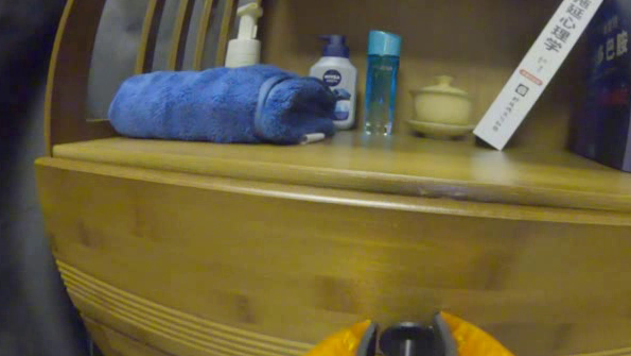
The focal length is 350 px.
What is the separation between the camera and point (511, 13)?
38.3cm

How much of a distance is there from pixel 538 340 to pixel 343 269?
103mm

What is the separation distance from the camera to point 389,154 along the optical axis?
21.2 centimetres

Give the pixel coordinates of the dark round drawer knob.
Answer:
(405, 342)

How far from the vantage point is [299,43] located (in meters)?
0.48

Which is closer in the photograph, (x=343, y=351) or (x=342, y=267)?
(x=343, y=351)

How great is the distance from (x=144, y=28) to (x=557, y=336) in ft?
1.38

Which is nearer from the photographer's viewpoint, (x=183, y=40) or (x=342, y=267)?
(x=342, y=267)

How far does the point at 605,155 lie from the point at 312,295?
0.29 metres

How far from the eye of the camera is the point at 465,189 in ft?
0.43

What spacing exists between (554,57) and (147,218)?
0.34m

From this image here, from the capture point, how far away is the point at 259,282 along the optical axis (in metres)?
0.16

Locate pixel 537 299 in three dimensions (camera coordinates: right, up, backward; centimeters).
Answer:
(9.4, -6.2, -12.1)

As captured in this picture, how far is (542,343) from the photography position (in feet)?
0.40

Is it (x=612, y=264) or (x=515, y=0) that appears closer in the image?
(x=612, y=264)

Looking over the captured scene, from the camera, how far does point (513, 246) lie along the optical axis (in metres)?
0.12

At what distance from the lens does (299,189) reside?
148 millimetres

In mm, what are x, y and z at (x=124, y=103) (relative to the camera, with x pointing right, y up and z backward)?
(-162, 69, -249)
